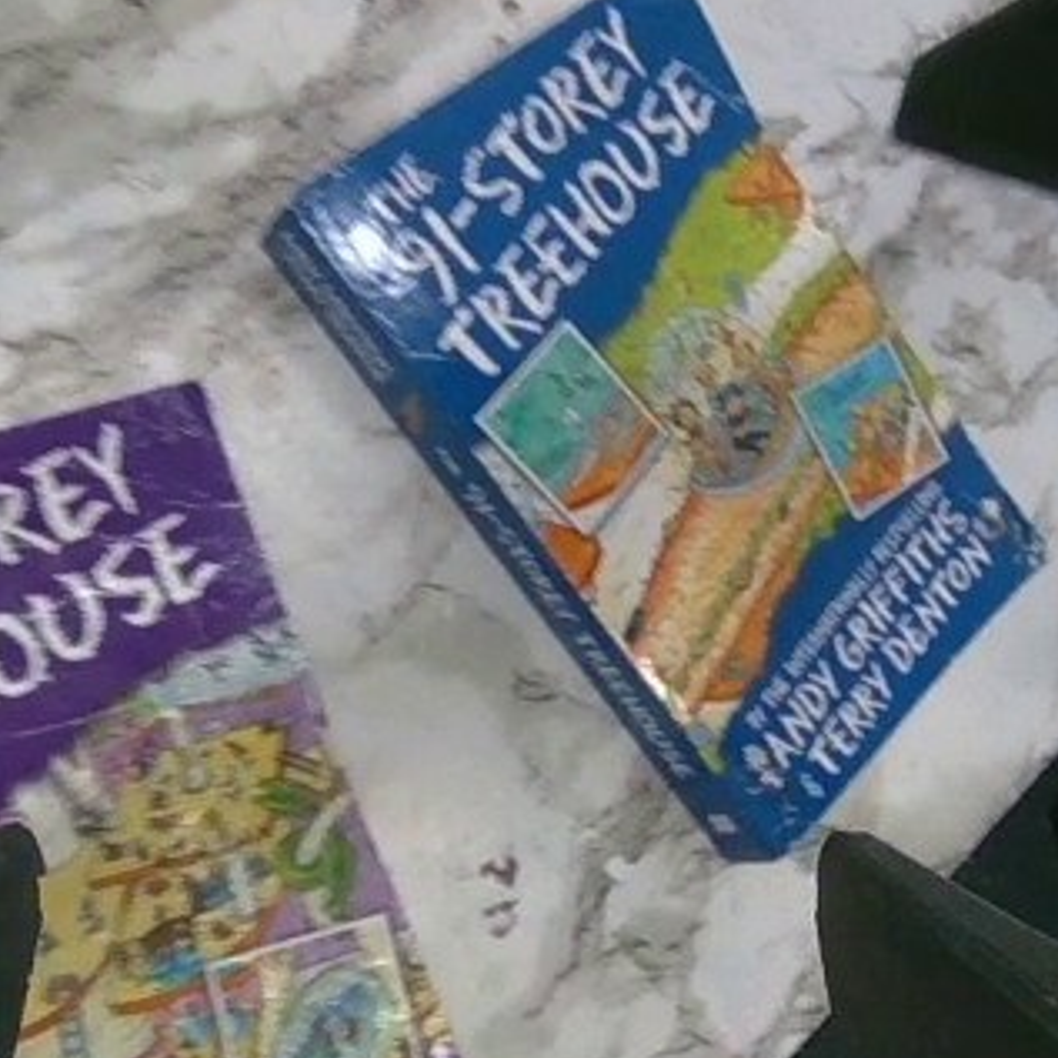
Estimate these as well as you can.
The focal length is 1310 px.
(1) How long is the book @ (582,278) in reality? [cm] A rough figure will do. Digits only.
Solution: 19
